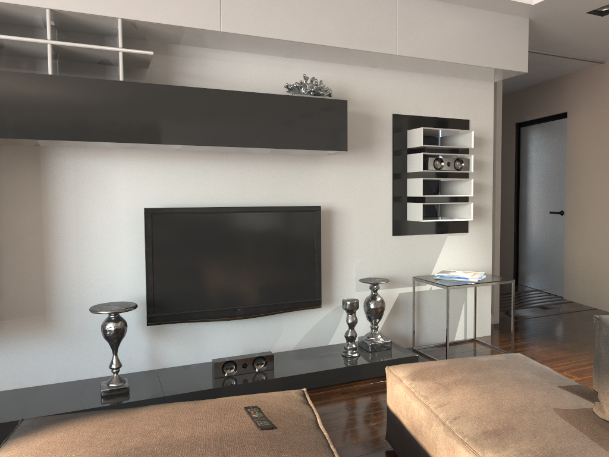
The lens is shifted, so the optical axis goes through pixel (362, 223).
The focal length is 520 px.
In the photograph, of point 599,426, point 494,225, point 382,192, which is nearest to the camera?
point 599,426

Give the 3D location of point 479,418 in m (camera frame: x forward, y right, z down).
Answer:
(1.83, 0.41, 0.68)

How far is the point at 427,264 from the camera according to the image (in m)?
4.08

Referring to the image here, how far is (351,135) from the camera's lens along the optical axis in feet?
12.3

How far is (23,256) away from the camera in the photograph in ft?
9.49

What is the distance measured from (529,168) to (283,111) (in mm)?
4298

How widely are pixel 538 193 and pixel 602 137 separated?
124 centimetres

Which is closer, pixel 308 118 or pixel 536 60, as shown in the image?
pixel 308 118

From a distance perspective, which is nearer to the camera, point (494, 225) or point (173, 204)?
point (173, 204)

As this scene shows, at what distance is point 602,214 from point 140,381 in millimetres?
4485

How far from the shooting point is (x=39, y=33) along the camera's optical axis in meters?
2.85

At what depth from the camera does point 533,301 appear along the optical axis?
226 inches

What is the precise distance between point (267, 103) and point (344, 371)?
1693 millimetres

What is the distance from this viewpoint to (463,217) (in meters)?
4.06

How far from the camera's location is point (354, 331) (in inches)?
137

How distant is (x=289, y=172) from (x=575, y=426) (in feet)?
7.90

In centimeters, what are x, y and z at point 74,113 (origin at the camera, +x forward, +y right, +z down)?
(263, -145, -55)

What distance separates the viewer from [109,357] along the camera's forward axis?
3.11 m

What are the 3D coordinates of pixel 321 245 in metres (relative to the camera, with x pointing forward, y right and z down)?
(3.67, -0.29, 0.16)

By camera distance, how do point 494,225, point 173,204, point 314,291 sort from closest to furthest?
point 173,204, point 314,291, point 494,225

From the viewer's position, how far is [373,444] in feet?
8.16

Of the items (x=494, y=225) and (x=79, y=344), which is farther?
(x=494, y=225)

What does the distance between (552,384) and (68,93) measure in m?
2.64
